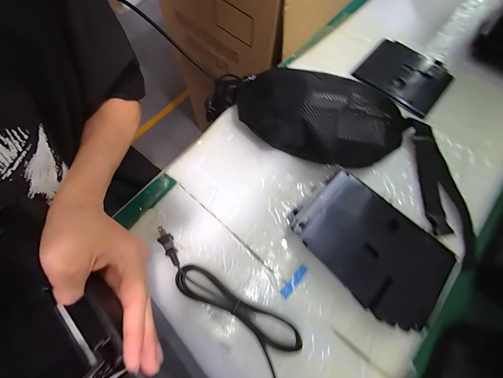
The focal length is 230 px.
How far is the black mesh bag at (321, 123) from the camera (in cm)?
35.0
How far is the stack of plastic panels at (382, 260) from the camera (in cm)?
30.9
